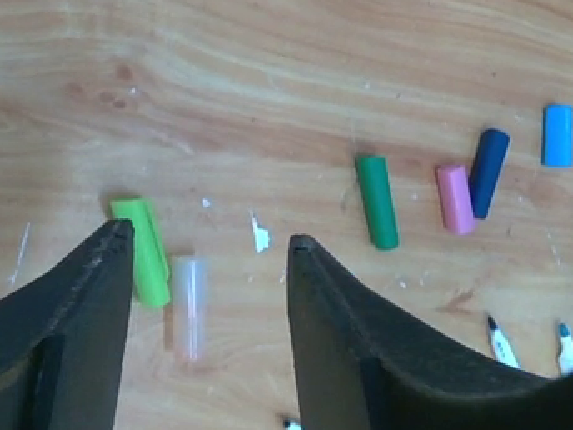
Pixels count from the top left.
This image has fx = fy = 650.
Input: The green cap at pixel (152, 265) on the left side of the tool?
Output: yep
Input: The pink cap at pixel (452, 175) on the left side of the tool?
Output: nope
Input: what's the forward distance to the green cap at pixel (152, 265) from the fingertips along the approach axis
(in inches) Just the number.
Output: 1.6
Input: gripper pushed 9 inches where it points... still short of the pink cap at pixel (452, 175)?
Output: nope
